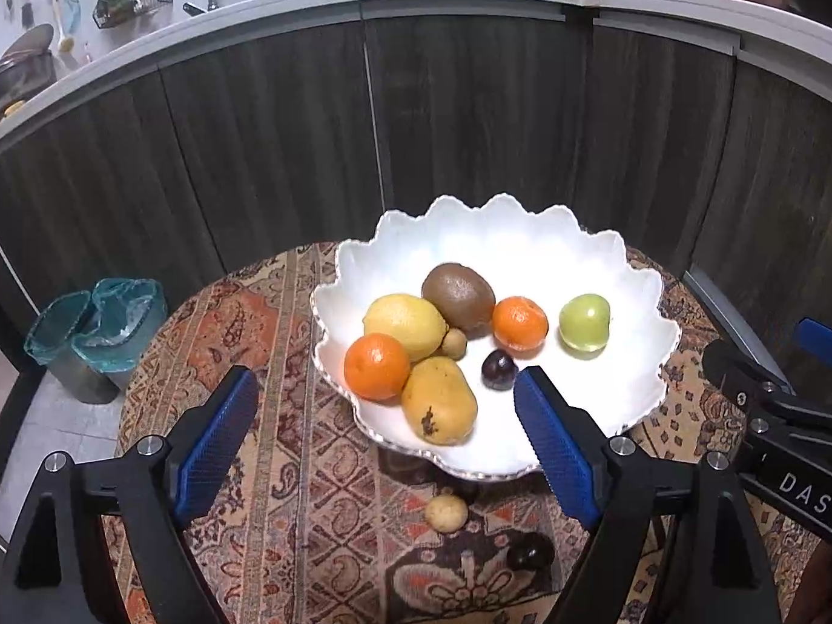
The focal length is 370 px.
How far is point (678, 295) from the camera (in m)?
0.321
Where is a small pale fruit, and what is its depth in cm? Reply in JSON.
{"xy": [446, 512], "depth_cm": 18.6}
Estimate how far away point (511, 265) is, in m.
0.365
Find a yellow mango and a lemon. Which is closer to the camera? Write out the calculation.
Yellow mango: at (440, 401), depth ≈ 22.1 cm
Lemon: at (405, 325), depth ≈ 27.0 cm
Depths: 22.1 < 27.0
Closer to the camera: yellow mango
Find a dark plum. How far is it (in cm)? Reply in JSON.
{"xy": [499, 369], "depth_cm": 25.7}
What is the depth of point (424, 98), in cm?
65.5
